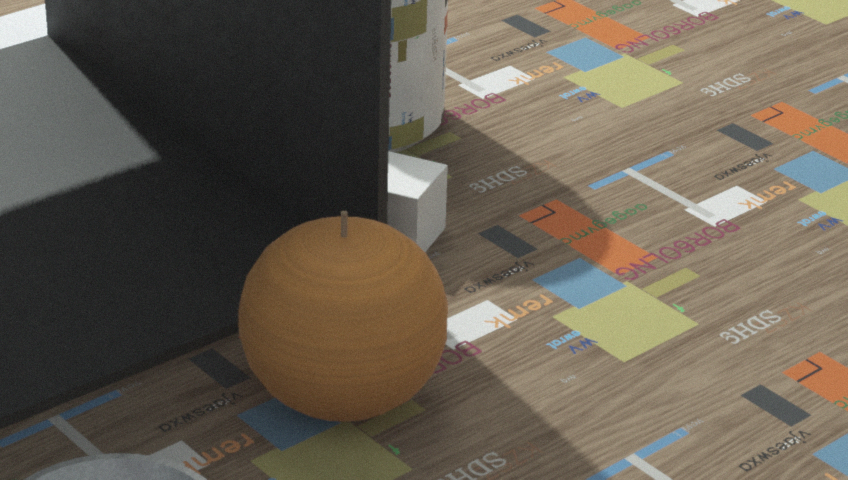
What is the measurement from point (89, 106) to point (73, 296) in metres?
0.169

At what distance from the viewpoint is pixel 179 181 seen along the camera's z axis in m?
0.930

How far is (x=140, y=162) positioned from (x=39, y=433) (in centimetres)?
20.1

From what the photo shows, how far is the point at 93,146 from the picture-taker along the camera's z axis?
3.136 ft

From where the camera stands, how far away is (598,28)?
1092 mm

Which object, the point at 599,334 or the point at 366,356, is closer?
the point at 366,356

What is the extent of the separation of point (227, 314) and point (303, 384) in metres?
0.096

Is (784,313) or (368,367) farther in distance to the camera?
(784,313)

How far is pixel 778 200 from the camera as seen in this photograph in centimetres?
94.1

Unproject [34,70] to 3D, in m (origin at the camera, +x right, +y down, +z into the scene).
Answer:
(-0.195, -0.085, 1.021)

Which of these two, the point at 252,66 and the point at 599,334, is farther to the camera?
the point at 252,66

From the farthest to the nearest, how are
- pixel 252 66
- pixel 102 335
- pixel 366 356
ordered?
pixel 252 66 > pixel 102 335 > pixel 366 356

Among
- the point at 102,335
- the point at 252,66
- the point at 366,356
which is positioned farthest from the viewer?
the point at 252,66

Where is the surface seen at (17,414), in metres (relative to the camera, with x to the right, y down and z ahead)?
(-0.155, 0.067, 0.779)

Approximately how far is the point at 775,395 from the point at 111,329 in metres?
0.268

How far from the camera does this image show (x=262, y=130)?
0.912 metres

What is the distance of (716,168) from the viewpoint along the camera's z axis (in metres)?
0.965

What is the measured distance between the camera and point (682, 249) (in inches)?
35.51

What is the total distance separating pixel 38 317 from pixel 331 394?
0.149 m

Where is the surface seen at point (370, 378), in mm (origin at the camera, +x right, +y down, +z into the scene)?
(-20, 51, 750)

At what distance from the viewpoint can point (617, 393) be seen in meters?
0.808

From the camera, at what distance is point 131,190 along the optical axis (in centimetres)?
92.2
